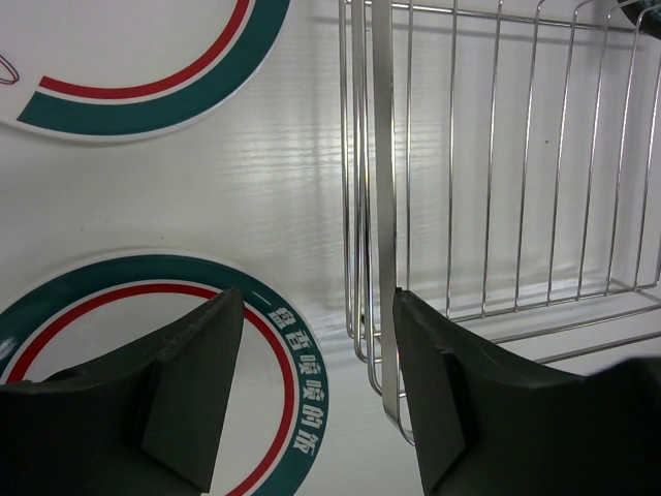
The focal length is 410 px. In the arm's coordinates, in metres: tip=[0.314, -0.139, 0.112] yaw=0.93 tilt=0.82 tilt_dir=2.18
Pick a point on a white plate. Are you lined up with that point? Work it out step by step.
White plate: at (90, 310)
Where the gripper would land if lowered straight down: (267, 261)
Gap right in the picture ≈ -0.097 m
Gap up in the picture ≈ -0.022 m
Picture right, in the arm's axes = (cos(yaw), sin(yaw)) = (cos(0.93), sin(0.93)) = (0.598, 0.802)
Picture up, in the arm's axes = (-sin(yaw), cos(yaw)) = (-0.802, 0.598)
Move = gap right × picture right + gap up × picture up = -0.097 × (0.598, 0.802) + (-0.022) × (-0.802, 0.598) = (-0.040, -0.091) m
Goal = tip + move = (0.314, -0.139) + (-0.040, -0.091) = (0.274, -0.230) m
Length of the move = √((-0.040)² + (-0.091)²) = 0.099 m
Lined up (within 0.02 m)? 0.099 ≥ 0.02, so no
